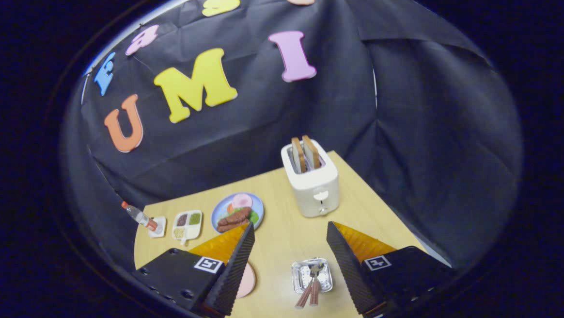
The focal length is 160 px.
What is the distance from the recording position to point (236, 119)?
66.3 centimetres

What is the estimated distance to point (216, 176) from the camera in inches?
30.02

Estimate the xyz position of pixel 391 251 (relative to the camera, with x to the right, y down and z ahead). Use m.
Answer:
(0.074, 0.074, 0.068)

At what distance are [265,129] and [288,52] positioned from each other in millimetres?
441

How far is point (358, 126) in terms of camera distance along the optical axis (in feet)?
2.453

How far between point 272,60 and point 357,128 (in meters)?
0.587

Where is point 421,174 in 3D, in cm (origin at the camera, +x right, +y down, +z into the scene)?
(68.1, 9.0, 52.8)

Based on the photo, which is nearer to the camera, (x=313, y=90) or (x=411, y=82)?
(x=411, y=82)

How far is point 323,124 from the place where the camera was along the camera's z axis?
0.753 meters

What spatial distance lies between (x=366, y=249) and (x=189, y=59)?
863mm

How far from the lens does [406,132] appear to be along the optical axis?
558 millimetres

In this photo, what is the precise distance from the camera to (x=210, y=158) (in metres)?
0.712

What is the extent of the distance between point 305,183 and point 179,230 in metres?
0.527

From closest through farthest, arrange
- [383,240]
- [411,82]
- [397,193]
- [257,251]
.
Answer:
[383,240] → [257,251] → [411,82] → [397,193]

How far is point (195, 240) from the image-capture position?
0.414m

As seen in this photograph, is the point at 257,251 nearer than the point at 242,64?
Yes

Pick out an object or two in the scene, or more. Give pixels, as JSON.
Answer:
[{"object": "wire holder", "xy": [312, 274]}]

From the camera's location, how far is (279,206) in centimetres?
50.1
